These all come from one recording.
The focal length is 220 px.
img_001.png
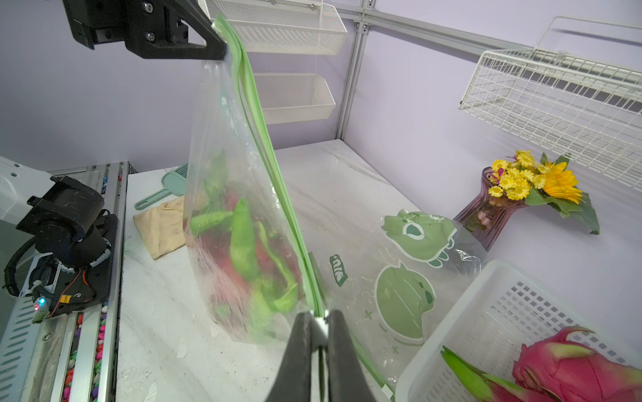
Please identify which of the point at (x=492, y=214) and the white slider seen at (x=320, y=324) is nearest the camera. the white slider seen at (x=320, y=324)
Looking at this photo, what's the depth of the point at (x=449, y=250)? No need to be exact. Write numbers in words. forty-five centimetres
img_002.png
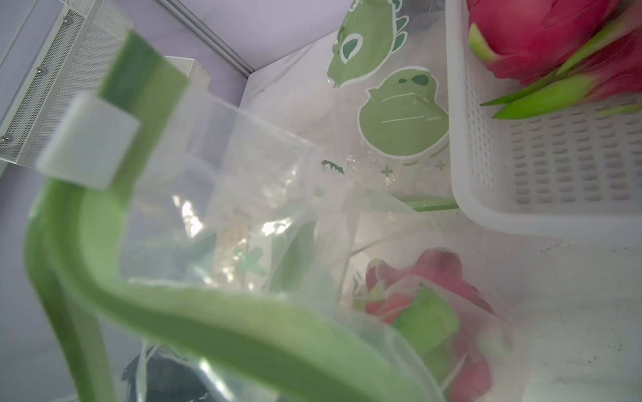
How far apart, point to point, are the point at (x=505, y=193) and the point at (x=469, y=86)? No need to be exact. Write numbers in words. twelve centimetres
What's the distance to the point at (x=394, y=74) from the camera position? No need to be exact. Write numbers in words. twenty-eight centimetres
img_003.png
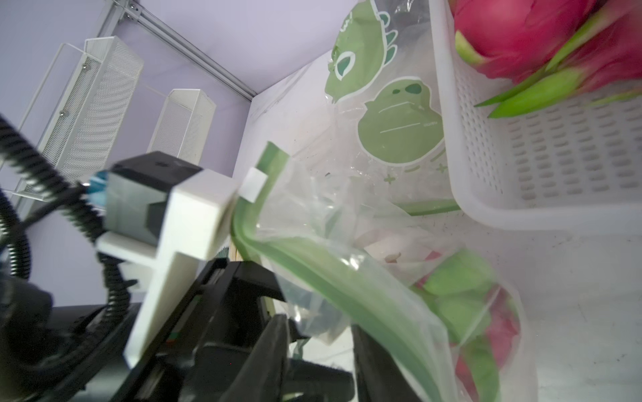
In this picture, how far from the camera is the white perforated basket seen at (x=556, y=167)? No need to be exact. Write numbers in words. twenty-three centimetres
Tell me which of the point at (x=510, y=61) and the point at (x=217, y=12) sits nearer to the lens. the point at (x=510, y=61)
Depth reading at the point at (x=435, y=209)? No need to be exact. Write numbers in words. twenty-seven centimetres
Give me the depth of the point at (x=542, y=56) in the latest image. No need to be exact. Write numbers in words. twenty-one centimetres
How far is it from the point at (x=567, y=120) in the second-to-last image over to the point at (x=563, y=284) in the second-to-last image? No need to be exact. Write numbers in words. sixteen centimetres
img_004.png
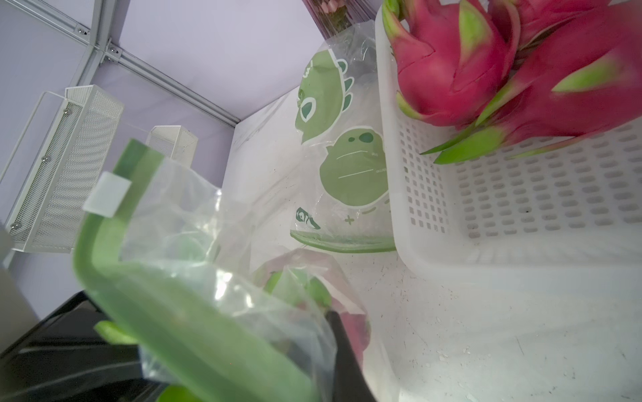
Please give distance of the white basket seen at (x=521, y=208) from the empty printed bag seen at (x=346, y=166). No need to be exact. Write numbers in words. nineteen centimetres
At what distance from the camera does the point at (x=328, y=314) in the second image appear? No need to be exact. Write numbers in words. ten centimetres
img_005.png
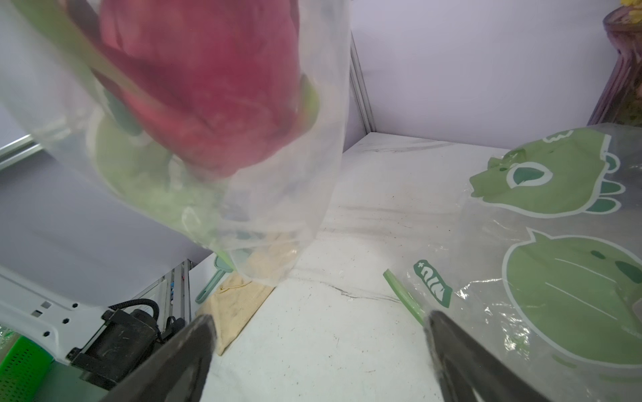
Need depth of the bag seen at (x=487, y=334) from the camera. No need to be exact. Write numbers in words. twenty-one centimetres
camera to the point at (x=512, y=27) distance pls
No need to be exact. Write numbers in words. thirty-eight centimetres
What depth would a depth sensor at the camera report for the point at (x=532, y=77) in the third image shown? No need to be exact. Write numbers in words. twenty-two centimetres
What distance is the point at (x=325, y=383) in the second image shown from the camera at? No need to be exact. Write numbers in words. seven centimetres
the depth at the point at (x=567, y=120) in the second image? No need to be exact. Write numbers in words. twenty-four centimetres
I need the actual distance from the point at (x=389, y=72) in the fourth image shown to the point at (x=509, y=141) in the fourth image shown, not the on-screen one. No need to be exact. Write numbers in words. fifteen centimetres
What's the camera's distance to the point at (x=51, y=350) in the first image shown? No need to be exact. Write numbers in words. thirty-two centimetres
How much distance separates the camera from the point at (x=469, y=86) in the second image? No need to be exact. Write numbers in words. twenty-two centimetres
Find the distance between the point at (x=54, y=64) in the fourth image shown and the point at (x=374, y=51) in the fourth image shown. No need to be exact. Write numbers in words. seventy-six centimetres
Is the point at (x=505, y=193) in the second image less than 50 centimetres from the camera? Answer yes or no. yes
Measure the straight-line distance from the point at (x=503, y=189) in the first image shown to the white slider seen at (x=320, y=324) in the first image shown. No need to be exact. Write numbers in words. forty-two centimetres
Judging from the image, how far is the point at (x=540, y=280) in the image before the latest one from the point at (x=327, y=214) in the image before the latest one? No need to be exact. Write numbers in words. twenty-two centimetres
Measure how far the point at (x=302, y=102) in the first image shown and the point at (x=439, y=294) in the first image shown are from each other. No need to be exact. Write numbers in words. sixty-three centimetres
